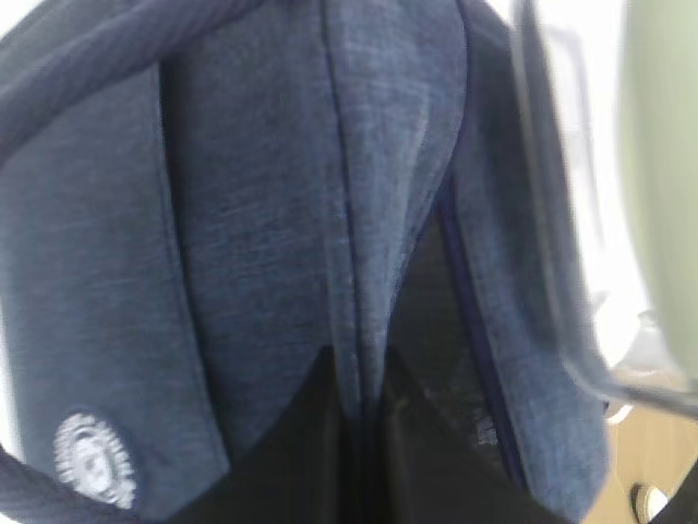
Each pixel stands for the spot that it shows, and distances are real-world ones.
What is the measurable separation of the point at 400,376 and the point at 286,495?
0.133 ft

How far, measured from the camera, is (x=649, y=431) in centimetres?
134.2

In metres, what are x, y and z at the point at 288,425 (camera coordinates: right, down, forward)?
(-0.010, 0.028, 0.085)

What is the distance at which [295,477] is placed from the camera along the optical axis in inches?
2.76

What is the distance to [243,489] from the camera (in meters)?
0.067

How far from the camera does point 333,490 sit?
7.0cm

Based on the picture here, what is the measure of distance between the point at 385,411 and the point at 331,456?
0.61 inches

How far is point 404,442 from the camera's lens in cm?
8.0

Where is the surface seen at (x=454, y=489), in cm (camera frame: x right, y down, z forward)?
(1.3, 3.1, 6.8)

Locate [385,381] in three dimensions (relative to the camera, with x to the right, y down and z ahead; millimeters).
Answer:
(7, 25, 99)

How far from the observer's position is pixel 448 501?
0.213 feet

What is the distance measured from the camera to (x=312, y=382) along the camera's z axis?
3.89 inches

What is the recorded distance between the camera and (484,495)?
6.7cm

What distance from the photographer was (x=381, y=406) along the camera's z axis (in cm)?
9.2
